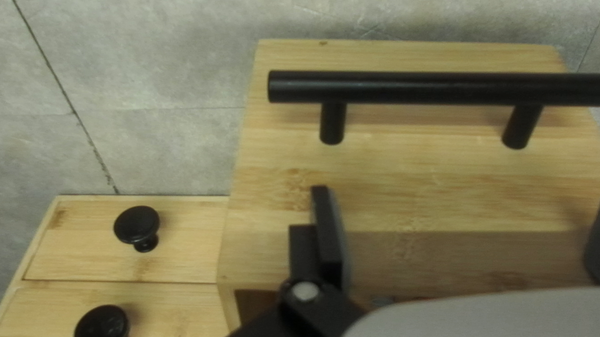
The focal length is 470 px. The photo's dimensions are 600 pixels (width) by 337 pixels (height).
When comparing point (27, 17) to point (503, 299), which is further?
point (27, 17)

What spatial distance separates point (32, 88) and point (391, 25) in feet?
0.741

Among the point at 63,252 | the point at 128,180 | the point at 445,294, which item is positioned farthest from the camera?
the point at 128,180

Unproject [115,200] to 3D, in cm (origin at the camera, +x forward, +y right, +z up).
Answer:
(35.4, -14.0, -2.5)

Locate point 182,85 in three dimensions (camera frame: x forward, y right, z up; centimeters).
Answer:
(29.5, -7.3, 5.1)

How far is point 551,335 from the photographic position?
0.073 m

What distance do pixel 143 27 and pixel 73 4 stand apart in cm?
3.8

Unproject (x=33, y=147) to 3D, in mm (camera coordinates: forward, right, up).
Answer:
(345, -197, 15)

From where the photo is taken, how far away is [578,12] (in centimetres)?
24.4

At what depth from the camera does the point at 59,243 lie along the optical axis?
1.082 ft

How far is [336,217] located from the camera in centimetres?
12.8

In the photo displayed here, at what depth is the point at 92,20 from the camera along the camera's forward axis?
26.4cm

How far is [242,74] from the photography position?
28.5 centimetres

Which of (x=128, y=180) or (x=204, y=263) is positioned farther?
(x=128, y=180)

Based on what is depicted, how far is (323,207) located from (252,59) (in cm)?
16.7

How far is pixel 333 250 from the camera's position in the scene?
0.374 ft

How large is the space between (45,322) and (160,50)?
0.184 meters

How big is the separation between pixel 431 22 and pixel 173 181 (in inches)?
8.54

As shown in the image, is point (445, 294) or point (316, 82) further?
point (316, 82)

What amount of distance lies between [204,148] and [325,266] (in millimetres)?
238

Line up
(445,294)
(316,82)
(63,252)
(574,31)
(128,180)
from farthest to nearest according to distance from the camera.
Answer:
(128,180) → (63,252) → (574,31) → (316,82) → (445,294)

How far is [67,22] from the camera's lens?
0.267m

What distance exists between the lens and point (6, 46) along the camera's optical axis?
0.916 ft
